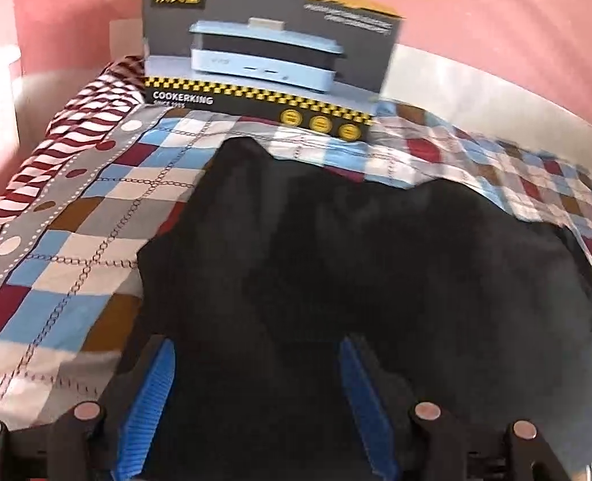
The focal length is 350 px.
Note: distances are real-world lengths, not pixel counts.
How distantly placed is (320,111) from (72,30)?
685 millimetres

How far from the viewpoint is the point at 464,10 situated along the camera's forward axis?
601 mm

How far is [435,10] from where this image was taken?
24.19 inches

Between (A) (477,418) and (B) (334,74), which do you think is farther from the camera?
(B) (334,74)

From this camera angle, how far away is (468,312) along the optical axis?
0.792ft

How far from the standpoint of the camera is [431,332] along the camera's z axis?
0.23 meters

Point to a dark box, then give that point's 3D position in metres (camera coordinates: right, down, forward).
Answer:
(269, 56), at (-0.037, -0.304, 0.527)

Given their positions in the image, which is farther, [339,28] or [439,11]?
[439,11]

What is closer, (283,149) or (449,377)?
(449,377)

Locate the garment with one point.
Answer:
(375, 291)

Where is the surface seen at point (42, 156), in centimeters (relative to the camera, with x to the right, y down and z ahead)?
(-38.9, -13.7, 43.3)

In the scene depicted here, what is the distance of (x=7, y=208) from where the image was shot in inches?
13.34

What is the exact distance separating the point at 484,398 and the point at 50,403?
0.31 m

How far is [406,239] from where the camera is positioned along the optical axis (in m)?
0.29

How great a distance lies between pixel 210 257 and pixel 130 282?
113mm

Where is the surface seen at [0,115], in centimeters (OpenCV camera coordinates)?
(-49.1, -22.0, 41.3)

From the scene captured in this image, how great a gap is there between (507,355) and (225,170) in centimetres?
28.8

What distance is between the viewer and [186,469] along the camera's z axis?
164 mm

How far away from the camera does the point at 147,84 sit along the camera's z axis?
568mm
